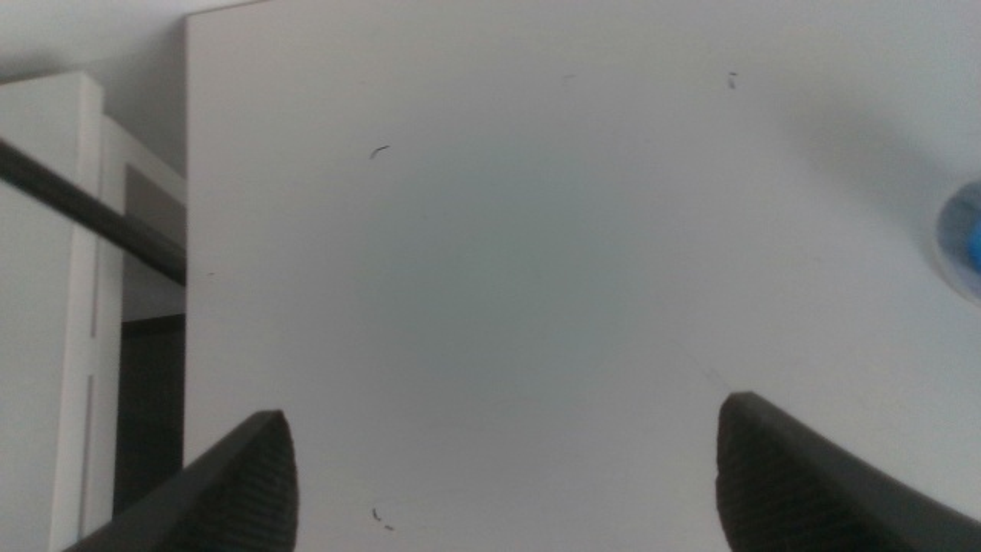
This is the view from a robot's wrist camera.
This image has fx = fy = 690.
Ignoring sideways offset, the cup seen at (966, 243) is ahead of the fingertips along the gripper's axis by 0.295 meters.
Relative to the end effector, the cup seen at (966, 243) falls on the right.
